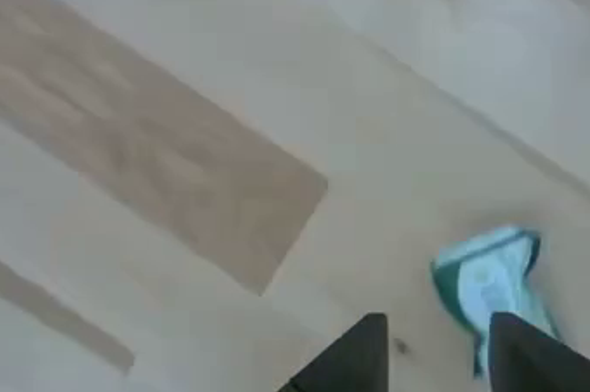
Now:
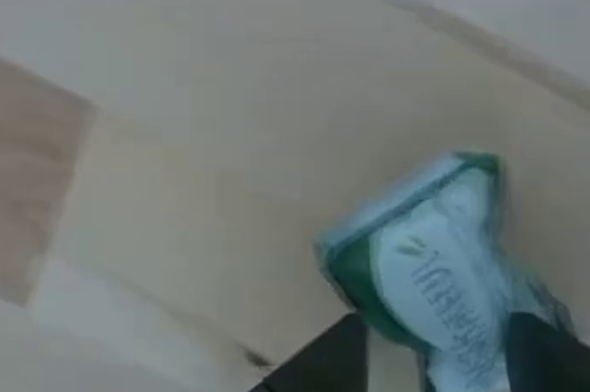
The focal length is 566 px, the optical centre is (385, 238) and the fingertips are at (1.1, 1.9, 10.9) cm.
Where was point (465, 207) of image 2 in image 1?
[516, 257]
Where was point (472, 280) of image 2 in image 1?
[512, 298]
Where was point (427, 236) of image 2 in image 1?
[492, 270]
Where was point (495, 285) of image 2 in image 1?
[523, 303]
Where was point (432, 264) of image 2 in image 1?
[492, 286]
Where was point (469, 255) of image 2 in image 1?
[513, 284]
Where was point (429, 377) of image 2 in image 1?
[477, 355]
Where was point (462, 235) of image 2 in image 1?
[511, 272]
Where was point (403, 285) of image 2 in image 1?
[473, 295]
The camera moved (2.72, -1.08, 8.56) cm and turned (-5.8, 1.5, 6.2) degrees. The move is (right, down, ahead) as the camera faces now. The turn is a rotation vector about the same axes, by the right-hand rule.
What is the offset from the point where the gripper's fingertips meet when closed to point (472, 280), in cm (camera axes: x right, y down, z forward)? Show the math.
Match in image 1: (512, 298)
Lens distortion: small
Corrected for the turn = (512, 298) rotated by (5.8, -1.5, -6.2) degrees = (499, 227)
Parallax in y = 227 − 280 = -53 px
Pixels from centre = 227 − 238 = -11 px
Depth = (focal length × move down − pixels from centre × move ahead) ÷ parallax = (566 × (-1.08) − (-11) × 8.56) ÷ (-53) = (-611.28 − (-94.16)) ÷ (-53) = -517.12 ÷ (-53) = 9.8 cm
Right of the camera = (x − centre x) × depth ÷ focal length = (472 − 385) × 9.8 ÷ 566 = 1.5 cm
Down from the camera = (y − centre y) × depth ÷ focal length = (280 − 238) × 9.8 ÷ 566 = 0.7 cm
From the fingertips = (right, down, depth) − fingertips = (1.5, 0.7, 9.8) − (1.1, 1.9, 10.9) = (0.4, -1.2, -1.1) cm
Between the fingers? maybe
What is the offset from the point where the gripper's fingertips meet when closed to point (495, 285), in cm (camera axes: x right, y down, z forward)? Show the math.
Match in image 1: (523, 303)
Lens distortion: small
Corrected for the turn = (523, 303) rotated by (5.8, -1.5, -6.2) degrees = (510, 231)
Parallax in y = 231 − 285 = -54 px
Pixels from centre = 231 − 238 = -7 px
Depth = (focal length × move down − pixels from centre × move ahead) ÷ parallax = (566 × (-1.08) − (-7) × 8.56) ÷ (-54) = (-611.28 − (-59.92)) ÷ (-54) = -551.36 ÷ (-54) = 10.2 cm
Right of the camera = (x − centre x) × depth ÷ focal length = (495 − 385) × 10.2 ÷ 566 = 2.0 cm
Down from the camera = (y − centre y) × depth ÷ focal length = (285 − 238) × 10.2 ÷ 566 = 0.8 cm
From the fingertips = (right, down, depth) − fingertips = (2.0, 0.8, 10.2) − (1.1, 1.9, 10.9) = (0.9, -1.1, -0.7) cm
Between the fingers? maybe
